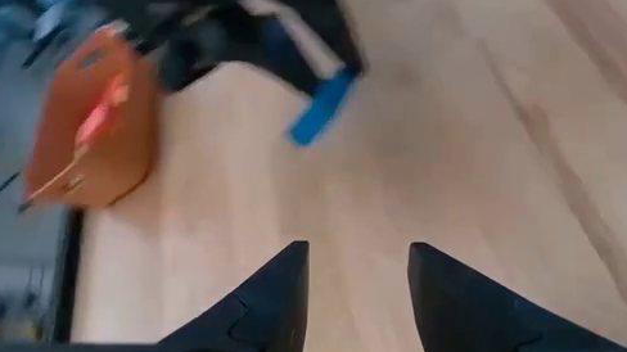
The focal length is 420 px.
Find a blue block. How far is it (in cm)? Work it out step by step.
Location: (324, 104)
Opposite edges: (297, 143), (350, 67)
Size in the image = √((350 - 297)² + (143 - 67)²) = 93 px
Actual size ≈ 5.4 cm
Distance from the camera = focal length × actual size / size in the image = 420 × 5.4 / 93 = 24.4 cm
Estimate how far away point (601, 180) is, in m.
0.21
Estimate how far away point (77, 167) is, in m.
0.42
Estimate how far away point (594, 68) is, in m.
0.23
